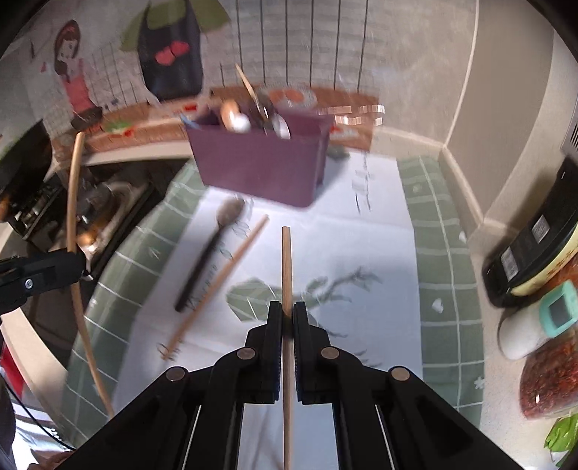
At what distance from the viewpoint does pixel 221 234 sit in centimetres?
27.4

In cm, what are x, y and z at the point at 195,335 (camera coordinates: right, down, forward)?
(-9.1, 9.6, 19.5)

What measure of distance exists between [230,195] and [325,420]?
29.9 cm

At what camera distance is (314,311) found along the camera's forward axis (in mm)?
216

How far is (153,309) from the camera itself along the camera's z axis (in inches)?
8.24

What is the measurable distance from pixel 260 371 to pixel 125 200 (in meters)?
0.386

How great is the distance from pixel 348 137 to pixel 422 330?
0.334 m

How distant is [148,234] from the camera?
261 mm

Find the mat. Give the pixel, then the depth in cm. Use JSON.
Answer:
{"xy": [430, 256], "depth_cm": 24.6}

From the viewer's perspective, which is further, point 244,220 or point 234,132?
point 244,220

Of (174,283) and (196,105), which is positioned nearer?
(174,283)

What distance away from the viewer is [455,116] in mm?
289

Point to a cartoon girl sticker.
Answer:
(73, 65)

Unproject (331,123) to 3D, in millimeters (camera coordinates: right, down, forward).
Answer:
(51, -135, 252)

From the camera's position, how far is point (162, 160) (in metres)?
0.400

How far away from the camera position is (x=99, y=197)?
0.295m

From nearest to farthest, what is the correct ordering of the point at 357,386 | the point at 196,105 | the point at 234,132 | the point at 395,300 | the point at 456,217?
the point at 357,386
the point at 395,300
the point at 234,132
the point at 456,217
the point at 196,105

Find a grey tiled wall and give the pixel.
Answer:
(307,39)

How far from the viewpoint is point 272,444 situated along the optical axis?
13.2 centimetres

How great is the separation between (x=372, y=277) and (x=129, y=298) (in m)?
0.279

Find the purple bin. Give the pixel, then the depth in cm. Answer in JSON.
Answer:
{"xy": [258, 163], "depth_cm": 26.7}

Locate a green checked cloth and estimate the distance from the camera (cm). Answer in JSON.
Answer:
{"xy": [434, 204], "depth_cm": 29.1}
